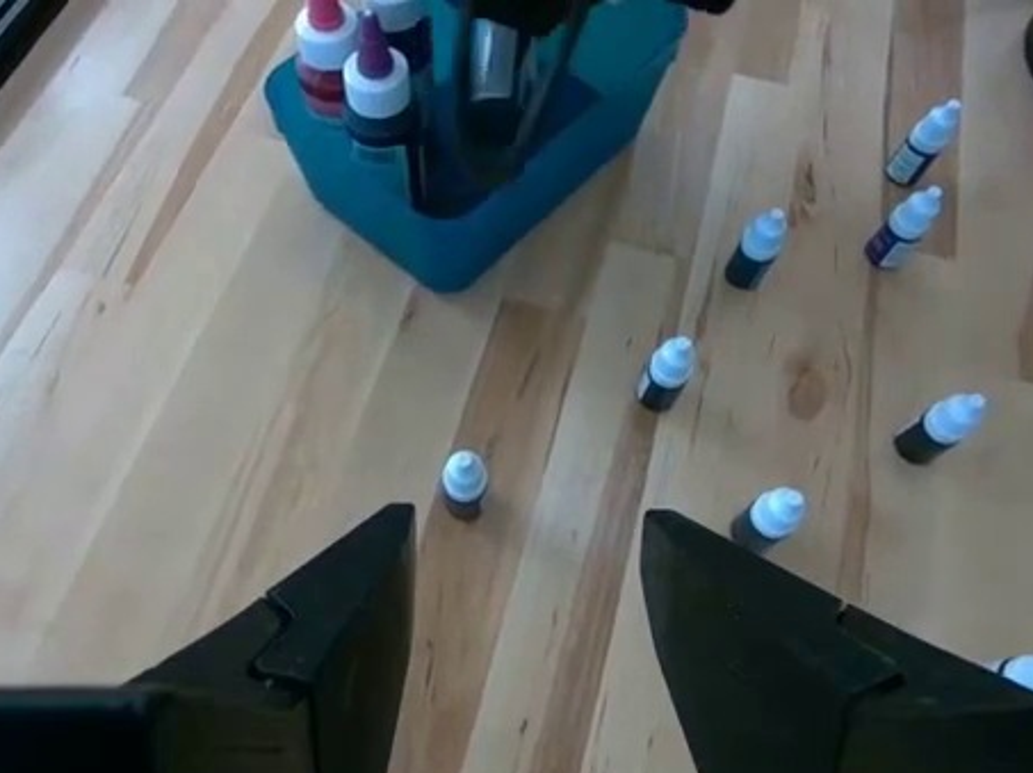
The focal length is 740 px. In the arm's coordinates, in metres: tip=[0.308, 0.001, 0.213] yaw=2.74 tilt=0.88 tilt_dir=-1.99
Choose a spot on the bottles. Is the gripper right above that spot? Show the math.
Bottles: at (359, 58)
Where the gripper would land: (487, 731)
Gap right in the image ~ -0.055 m
Gap up in the image ~ 0.233 m
Image right, in the arm's axes = (cos(yaw), sin(yaw)) = (cos(2.74), sin(2.74)) = (-0.920, 0.391)
Image up, in the arm's axes = (-sin(yaw), cos(yaw)) = (-0.391, -0.920)
Move = gap right * image right + gap up * image up = -0.055 * (-0.920, 0.391) + 0.233 * (-0.391, -0.920) = (-0.041, -0.236) m
Goal = tip + move = (0.308, 0.001) + (-0.041, -0.236) = (0.267, -0.235) m
Length of the move = sqrt((-0.041)**2 + (-0.236)**2) = 0.240 m
Lined up (within 0.02 m)? 0.240 >= 0.02, so no
